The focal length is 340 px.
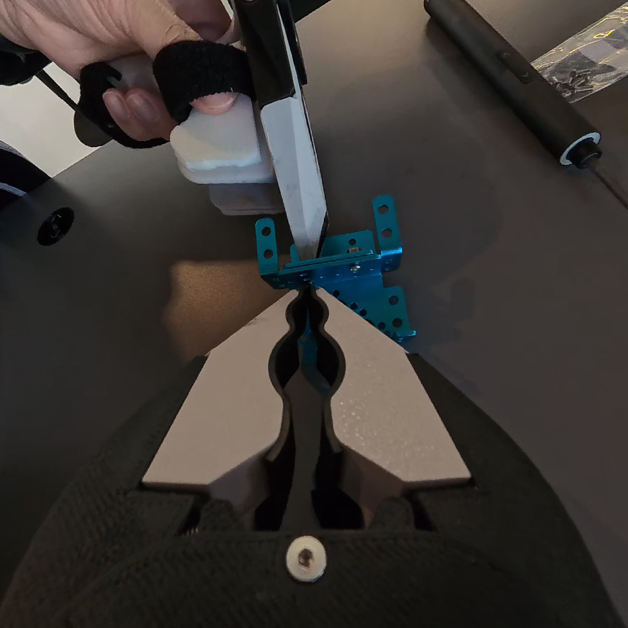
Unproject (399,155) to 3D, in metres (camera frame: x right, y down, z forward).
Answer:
(0.047, -0.087, 0.191)

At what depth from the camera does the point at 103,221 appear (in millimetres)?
251

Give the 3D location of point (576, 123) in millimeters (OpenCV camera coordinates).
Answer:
(112, -81, 149)

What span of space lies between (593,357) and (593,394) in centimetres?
1.4

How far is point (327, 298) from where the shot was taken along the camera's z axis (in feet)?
0.399

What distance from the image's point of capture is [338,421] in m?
0.076

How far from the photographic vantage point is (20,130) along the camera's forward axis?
171.3 cm

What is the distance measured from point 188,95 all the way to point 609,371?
0.616 feet

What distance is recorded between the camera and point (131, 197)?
0.824 feet

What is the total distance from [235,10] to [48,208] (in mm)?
237

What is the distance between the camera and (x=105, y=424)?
180 millimetres

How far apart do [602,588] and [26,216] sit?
1.265 feet

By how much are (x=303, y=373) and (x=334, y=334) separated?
0.059 meters

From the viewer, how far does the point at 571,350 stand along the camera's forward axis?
0.423 ft

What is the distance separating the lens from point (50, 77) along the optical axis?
1.673 metres

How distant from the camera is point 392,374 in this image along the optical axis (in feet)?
0.292

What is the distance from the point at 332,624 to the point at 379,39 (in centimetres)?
29.8

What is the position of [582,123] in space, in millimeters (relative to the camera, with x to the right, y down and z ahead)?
(114, -80, 149)
